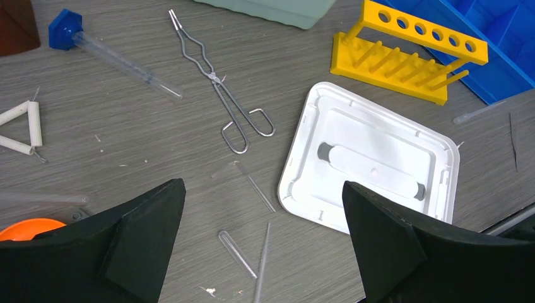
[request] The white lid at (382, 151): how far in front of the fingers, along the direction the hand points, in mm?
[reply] 211
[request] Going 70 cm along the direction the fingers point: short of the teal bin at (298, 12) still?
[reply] No
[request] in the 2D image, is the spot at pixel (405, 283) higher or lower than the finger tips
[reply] Lower
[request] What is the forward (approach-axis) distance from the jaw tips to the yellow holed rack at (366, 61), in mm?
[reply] 343
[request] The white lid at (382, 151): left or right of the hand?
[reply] right
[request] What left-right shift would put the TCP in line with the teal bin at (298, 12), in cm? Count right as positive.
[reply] 5.3
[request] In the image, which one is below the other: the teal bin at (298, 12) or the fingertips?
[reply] The fingertips
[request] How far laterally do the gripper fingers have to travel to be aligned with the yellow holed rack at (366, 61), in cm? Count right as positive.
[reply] 17.8
